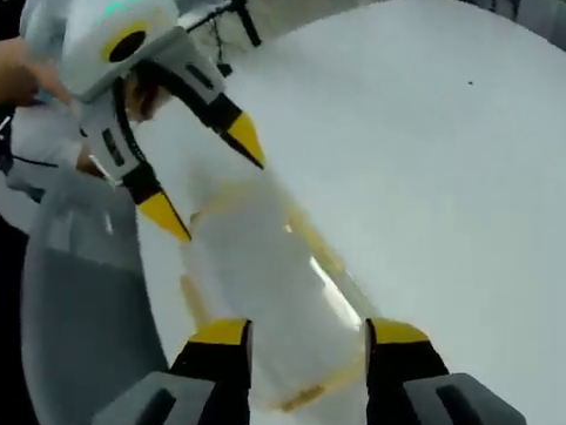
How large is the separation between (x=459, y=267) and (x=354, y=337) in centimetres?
11.9

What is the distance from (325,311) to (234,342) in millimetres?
150

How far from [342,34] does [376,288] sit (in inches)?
22.36

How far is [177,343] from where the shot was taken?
24.3cm

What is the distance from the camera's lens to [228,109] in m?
0.163

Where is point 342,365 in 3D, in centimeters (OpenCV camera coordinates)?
(4.9, 13.6, 18.5)

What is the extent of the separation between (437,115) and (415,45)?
9.76 inches

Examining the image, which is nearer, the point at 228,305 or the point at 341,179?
the point at 228,305

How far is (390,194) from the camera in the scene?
0.810 feet

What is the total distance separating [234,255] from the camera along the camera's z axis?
0.274 meters

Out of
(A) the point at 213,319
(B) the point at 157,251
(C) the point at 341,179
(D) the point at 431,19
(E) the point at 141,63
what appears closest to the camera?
(E) the point at 141,63

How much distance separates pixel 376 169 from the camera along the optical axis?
267 millimetres

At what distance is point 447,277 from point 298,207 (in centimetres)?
17.4

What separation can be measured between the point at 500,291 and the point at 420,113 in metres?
0.252

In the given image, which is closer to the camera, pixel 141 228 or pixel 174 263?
pixel 174 263

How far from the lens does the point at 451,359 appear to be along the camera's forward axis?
151 millimetres

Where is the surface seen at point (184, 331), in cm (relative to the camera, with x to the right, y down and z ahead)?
(-11.5, 13.7, 24.8)

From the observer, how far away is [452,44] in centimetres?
35.2

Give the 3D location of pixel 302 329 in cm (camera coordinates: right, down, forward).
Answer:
(1.6, 10.9, 21.3)

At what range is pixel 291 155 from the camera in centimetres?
31.7

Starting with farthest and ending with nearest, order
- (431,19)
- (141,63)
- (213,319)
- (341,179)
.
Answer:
(431,19) > (341,179) > (213,319) > (141,63)

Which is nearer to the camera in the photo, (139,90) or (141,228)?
(139,90)

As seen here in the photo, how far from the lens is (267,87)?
1.401 feet
